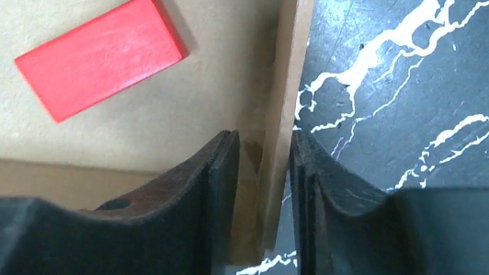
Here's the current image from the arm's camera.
Jaw opening for the red block? No need to be exact.
Answer:
0.03 metres
What is the depth value of the red block? No need to be exact.
Answer:
0.14 metres
The red block — how long is it? No need to be exact.
Answer:
0.06 metres
